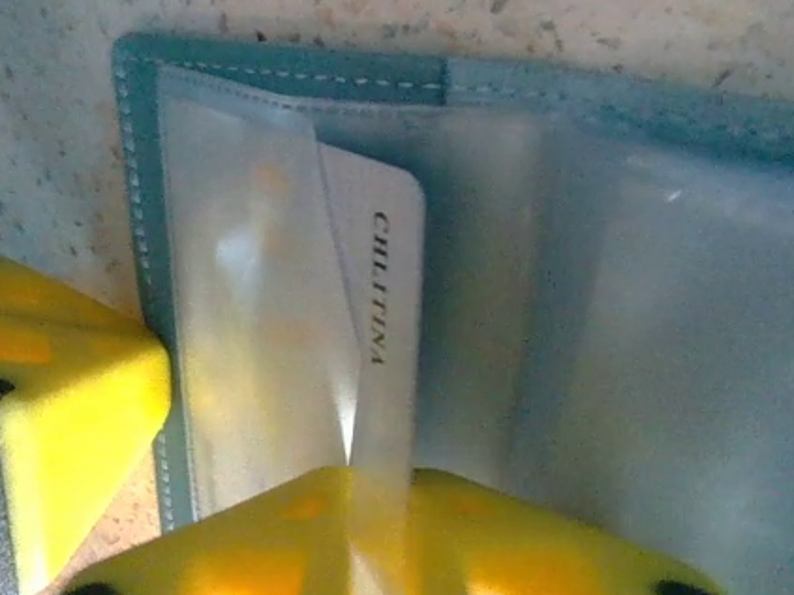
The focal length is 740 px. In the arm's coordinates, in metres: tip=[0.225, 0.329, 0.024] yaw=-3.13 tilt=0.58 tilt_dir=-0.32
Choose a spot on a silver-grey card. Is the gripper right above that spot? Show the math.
Silver-grey card: at (393, 338)
Going straight down, the gripper lands at: (418, 467)
Gap right in the image ≈ 0.001 m
Gap up in the image ≈ 0.024 m
Image right, in the arm's axes = (cos(yaw), sin(yaw)) = (cos(-3.13), sin(-3.13)) = (-1.000, -0.012)
Image up, in the arm's axes = (-sin(yaw), cos(yaw)) = (0.012, -1.000)
Move = gap right × image right + gap up × image up = 0.001 × (-1.000, -0.012) + 0.024 × (0.012, -1.000) = (-0.001, -0.024) m
New position = tip + move = (0.225, 0.329) + (-0.001, -0.024) = (0.224, 0.305) m
Length of the move = √((-0.001)² + (-0.024)²) = 0.024 m
Lined up (within 0.02 m)? 0.024 ≥ 0.02, so no
